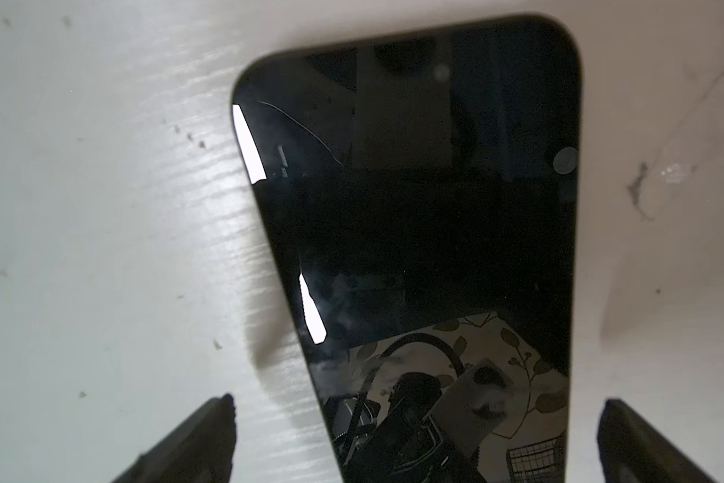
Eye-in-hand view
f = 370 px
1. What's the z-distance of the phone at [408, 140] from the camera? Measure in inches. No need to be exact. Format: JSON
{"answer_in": 3}
